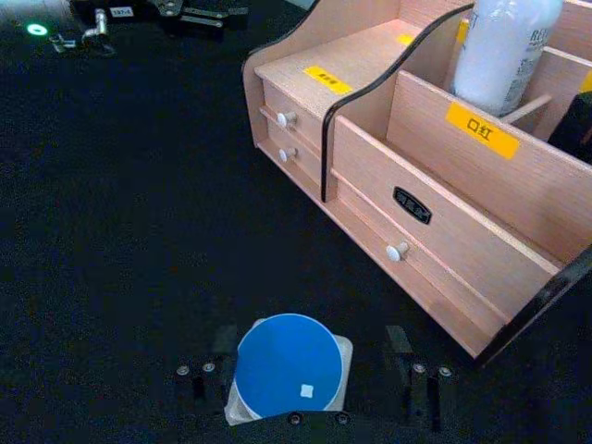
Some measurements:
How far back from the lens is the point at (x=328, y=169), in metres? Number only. 0.29
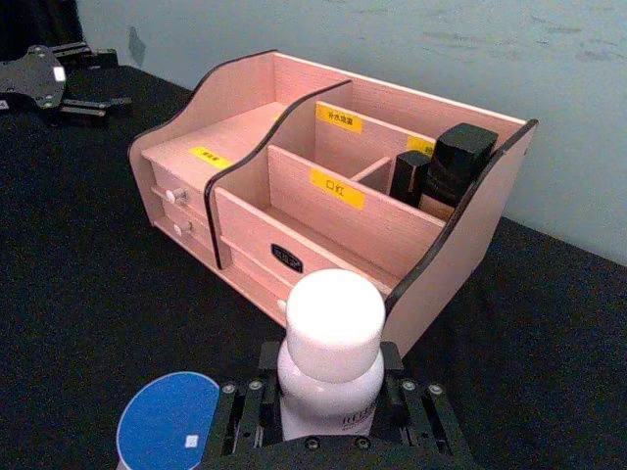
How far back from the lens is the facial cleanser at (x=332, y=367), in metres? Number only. 0.12
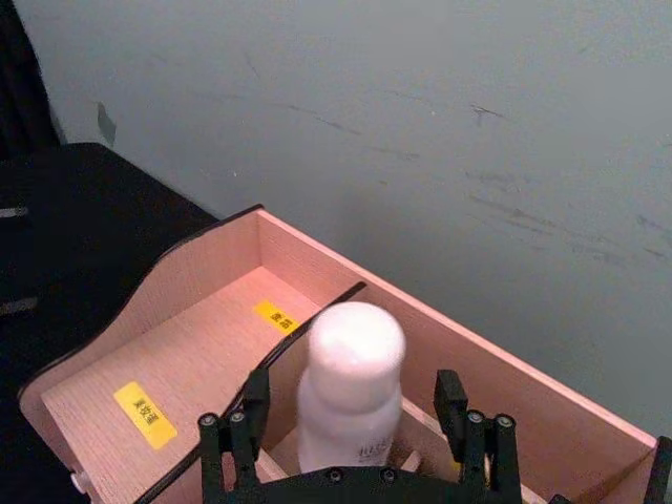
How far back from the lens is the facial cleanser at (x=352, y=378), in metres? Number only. 0.14
